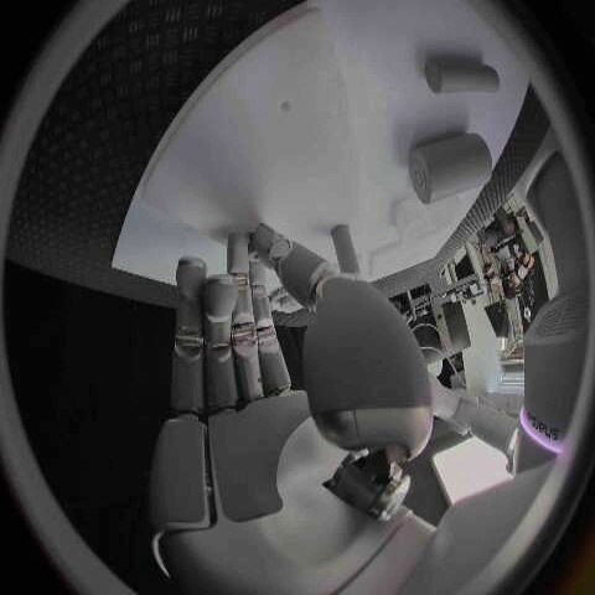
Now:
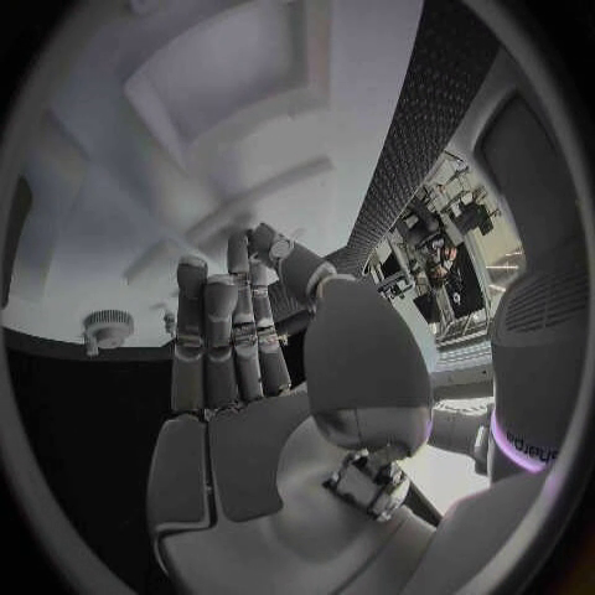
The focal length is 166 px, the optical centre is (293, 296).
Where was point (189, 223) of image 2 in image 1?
[376, 248]
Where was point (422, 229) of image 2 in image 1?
[498, 231]
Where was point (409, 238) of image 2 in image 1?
[485, 238]
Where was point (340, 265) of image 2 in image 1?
[426, 268]
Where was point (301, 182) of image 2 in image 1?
[426, 236]
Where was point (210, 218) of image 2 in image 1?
[385, 247]
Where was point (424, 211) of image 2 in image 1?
[500, 211]
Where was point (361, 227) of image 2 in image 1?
[445, 246]
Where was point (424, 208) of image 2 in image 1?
[501, 208]
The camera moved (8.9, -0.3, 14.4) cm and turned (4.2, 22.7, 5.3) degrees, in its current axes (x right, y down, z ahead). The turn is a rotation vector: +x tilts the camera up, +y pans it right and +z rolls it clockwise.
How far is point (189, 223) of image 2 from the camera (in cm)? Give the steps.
In image 1: (376, 248)
Lens distortion: too large to triangulate
Depth by eye ≈ 9.4 cm
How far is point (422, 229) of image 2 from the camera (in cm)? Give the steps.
In image 1: (498, 231)
Lens distortion: too large to triangulate
Depth by eye ≈ 183.8 cm
